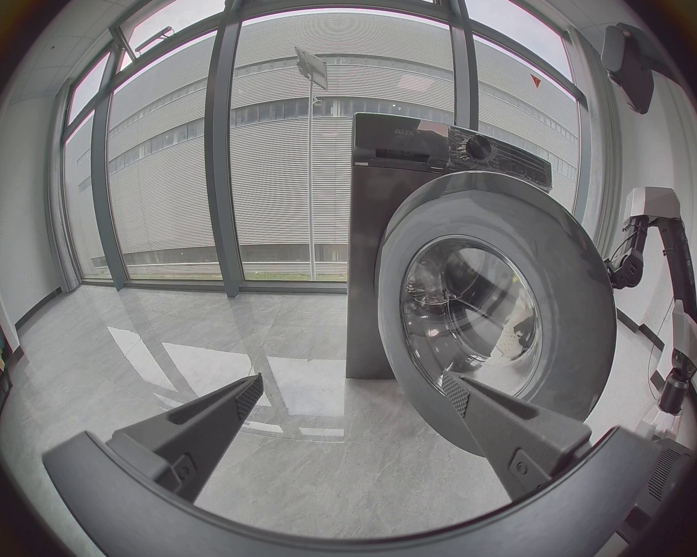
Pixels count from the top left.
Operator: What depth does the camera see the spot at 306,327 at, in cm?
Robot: Approximately 98.6 centimeters.
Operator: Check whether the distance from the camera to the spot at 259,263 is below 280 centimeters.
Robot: Yes
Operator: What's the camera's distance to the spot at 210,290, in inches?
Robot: 50.6 inches.
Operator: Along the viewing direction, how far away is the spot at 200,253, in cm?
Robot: 122.5 centimeters, roughly.
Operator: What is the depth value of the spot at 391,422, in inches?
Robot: Around 21.3 inches.
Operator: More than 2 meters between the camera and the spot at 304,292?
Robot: No
